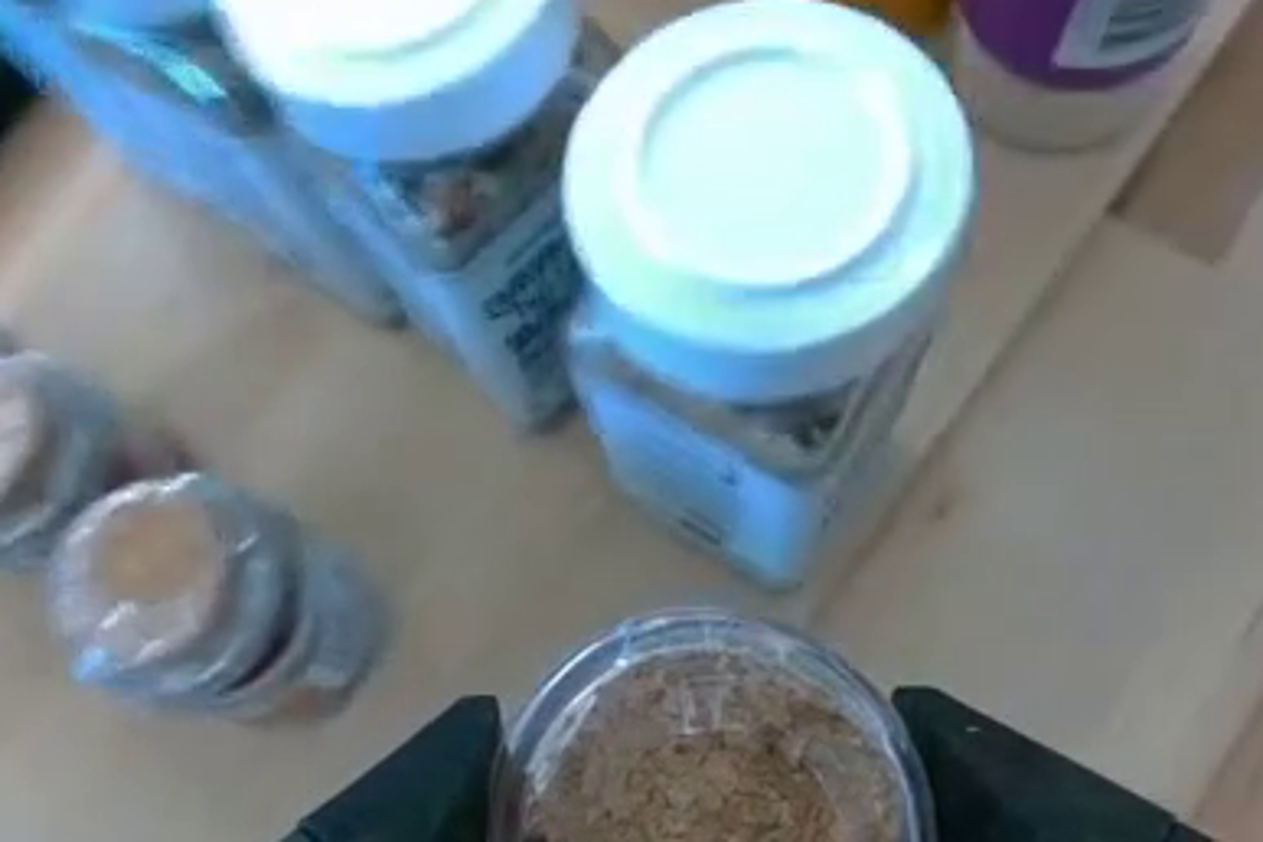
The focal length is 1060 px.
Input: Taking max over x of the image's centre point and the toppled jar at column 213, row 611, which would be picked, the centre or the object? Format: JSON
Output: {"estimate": "the centre"}
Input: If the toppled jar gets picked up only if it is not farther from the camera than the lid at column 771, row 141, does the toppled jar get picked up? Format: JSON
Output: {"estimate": "no"}
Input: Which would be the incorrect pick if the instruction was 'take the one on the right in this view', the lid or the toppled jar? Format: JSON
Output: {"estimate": "the toppled jar"}
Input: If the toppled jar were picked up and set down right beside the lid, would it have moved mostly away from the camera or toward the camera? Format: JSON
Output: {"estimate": "toward the camera"}
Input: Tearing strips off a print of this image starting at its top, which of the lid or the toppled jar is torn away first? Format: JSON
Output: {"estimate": "the lid"}
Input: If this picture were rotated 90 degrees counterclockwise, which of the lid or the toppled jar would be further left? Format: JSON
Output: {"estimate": "the lid"}
